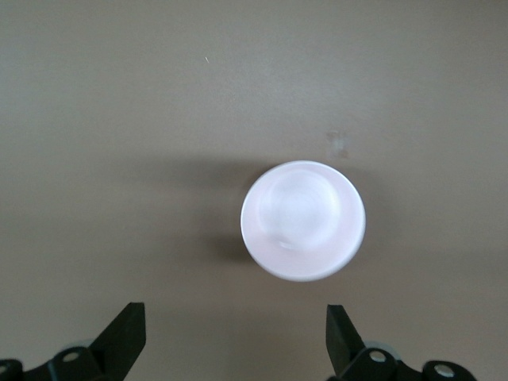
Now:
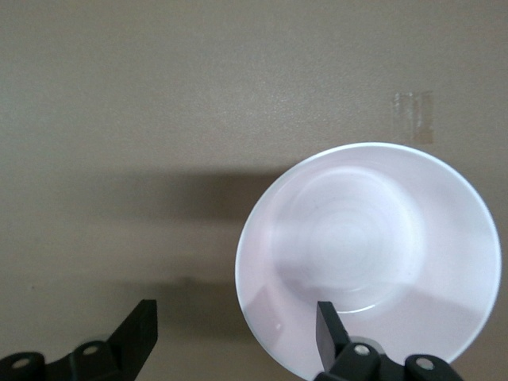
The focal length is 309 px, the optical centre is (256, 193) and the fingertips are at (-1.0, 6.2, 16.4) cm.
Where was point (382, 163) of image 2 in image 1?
[318, 170]
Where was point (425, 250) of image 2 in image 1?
[340, 214]
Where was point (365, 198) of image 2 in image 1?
[310, 186]
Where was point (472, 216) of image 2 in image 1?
[355, 201]
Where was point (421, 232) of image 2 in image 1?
[338, 204]
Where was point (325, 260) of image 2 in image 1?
[288, 218]
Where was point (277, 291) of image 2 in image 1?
[261, 233]
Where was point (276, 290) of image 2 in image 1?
[261, 233]
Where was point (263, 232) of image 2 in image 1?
[255, 201]
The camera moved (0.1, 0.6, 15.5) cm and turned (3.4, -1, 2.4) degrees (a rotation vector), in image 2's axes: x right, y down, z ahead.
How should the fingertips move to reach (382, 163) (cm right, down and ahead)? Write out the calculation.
In image 1: (318, 170)
Lens distortion: small
Corrected for the turn = (318, 170) rotated by (-3.4, 1, -2.4) degrees = (323, 186)
Disparity in x = 323 - 382 = -59 px
Pixels from centre = 323 - 256 = 67 px
Depth = (focal length * move right - pixels from centre * move ahead) / disparity = (309 * 0.1 - 67 * 15.5) / (-59) = (30.9 - 1038.5) / (-59) = -1007.6 / (-59) = 17.1 cm
Right of the camera = (x - centre x) * depth / focal length = (382 - 256) * 17.1 / 309 = 7.0 cm
Down from the camera = (y - centre y) * depth / focal length = (163 - 193) * 17.1 / 309 = -1.7 cm
Offset = (right, down, depth) - fingertips = (7.0, -1.7, 17.1) - (-1.0, 6.2, 16.4) = (8.0, -7.9, 0.7) cm
Would closing now pinch that exact spot? no
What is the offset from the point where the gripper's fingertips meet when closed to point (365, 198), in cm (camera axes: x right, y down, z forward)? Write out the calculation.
In image 1: (310, 186)
Lens distortion: small
Corrected for the turn = (310, 186) rotated by (-3.4, 1, -2.4) degrees = (316, 202)
Disparity in x = 316 - 365 = -49 px
Pixels from centre = 316 - 256 = 60 px
Depth = (focal length * move right - pixels from centre * move ahead) / disparity = (309 * 0.1 - 60 * 15.5) / (-49) = (30.9 - 930) / (-49) = -899.1 / (-49) = 18.3 cm
Right of the camera = (x - centre x) * depth / focal length = (365 - 256) * 18.3 / 309 = 6.5 cm
Down from the camera = (y - centre y) * depth / focal length = (198 - 193) * 18.3 / 309 = 0.3 cm
Offset = (right, down, depth) - fingertips = (6.5, 0.3, 18.3) - (-1.0, 6.2, 16.4) = (7.5, -5.9, 1.9) cm
Would closing now pinch that exact spot? no
